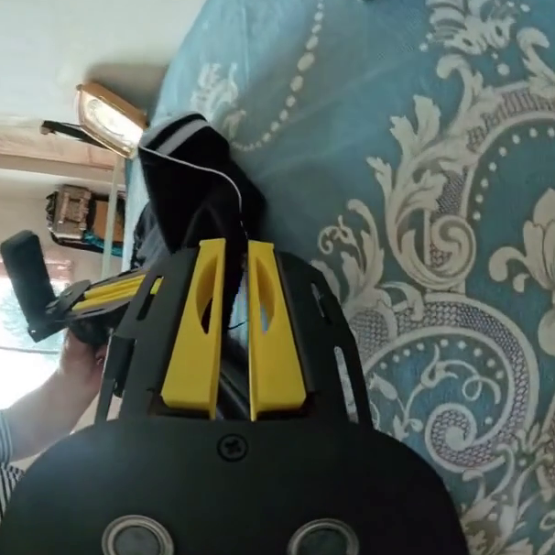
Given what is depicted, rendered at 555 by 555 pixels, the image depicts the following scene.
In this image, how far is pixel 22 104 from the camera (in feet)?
1.982

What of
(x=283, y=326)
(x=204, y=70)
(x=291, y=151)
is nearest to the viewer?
(x=283, y=326)

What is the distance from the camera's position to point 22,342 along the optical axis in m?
2.364

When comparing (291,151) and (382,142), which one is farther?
(291,151)

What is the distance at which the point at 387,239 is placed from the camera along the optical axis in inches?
4.96

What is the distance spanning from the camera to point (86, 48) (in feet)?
1.422

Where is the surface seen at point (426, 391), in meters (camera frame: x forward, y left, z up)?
(0.107, -0.071, -0.054)

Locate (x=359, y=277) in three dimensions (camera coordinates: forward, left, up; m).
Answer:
(0.141, -0.045, -0.001)

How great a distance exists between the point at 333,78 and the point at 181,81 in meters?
0.509

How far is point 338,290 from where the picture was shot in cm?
15.2

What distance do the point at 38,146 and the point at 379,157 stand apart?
2.175 metres

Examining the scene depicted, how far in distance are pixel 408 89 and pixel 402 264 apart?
9.2 cm

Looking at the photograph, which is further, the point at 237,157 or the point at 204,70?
the point at 204,70

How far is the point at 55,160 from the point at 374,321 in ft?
8.134

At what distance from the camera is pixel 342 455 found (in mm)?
49

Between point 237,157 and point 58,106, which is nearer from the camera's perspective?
point 237,157

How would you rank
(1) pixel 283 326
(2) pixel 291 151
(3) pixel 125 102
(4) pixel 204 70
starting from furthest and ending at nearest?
1. (3) pixel 125 102
2. (4) pixel 204 70
3. (2) pixel 291 151
4. (1) pixel 283 326

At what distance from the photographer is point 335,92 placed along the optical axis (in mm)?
145

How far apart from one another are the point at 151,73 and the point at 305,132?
847 millimetres

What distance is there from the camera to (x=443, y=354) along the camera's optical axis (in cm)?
10.2

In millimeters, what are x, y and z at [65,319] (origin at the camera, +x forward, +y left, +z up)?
(169, 177, -40)

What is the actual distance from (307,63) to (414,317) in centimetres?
19.8

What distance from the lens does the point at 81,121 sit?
768mm
